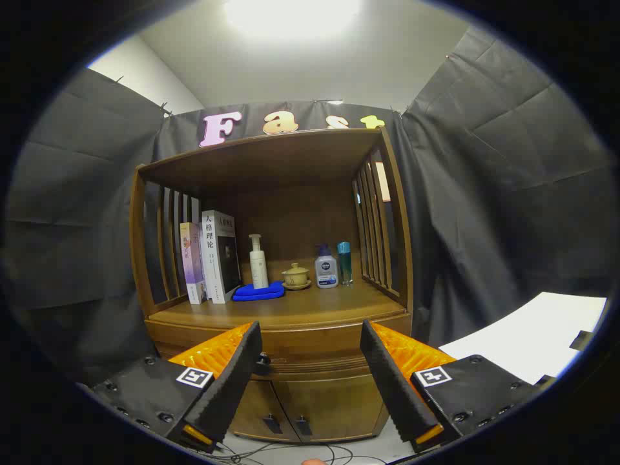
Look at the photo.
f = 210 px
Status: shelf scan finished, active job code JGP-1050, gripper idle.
Prompt: Which is further into the scene, the surface at (152, 175) or the surface at (264, 97)?
Response: surface at (264, 97)

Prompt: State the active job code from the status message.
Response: JGP-1050

Prompt: The wooden cabinet located at (277, 335) or the surface at (166, 243): which one is nearer the camera?
Response: wooden cabinet located at (277, 335)

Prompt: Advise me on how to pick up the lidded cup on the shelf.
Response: Grip it gently around the body and keep it level so the loose lid doesn't slide off.

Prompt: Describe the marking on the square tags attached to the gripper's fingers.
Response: Each square tag has a blocky black-and-white pattern, like a fiducial marker.

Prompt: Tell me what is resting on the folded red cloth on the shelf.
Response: The folded cloth is blue rather than red, and a white pump bottle is resting on it.

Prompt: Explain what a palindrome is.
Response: A palindrome is a word or phrase that reads the same forwards and backwards, such as "level".

